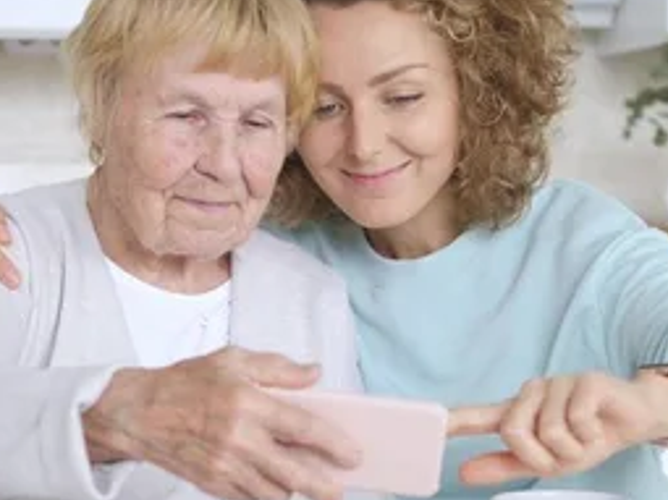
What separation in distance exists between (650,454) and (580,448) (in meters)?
0.40

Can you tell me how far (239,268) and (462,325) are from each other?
0.22 m

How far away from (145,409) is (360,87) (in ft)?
1.74

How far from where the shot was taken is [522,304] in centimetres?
179

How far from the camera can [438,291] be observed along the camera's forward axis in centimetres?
183

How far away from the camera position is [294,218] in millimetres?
1899

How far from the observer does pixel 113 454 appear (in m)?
1.31

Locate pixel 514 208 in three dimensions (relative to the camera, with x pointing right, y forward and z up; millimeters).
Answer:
(173, 1840, 40)

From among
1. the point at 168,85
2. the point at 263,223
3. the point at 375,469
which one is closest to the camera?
the point at 375,469

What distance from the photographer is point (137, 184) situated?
5.35 ft

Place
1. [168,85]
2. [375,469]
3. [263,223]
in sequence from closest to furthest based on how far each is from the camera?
[375,469], [168,85], [263,223]

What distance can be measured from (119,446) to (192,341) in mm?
440

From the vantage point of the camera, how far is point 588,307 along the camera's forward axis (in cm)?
175

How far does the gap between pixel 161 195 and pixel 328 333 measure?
240 mm

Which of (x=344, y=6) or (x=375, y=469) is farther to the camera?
(x=344, y=6)

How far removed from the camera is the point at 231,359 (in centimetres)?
127

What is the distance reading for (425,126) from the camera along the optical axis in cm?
174

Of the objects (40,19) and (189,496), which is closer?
(189,496)

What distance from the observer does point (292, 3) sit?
5.35ft

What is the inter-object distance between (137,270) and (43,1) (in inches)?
57.7

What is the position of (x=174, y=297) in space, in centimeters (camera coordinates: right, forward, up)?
(-15, 174, -4)

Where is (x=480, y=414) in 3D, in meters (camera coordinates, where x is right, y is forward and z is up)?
(0.10, 1.33, -0.11)

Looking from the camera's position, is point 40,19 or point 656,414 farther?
point 40,19
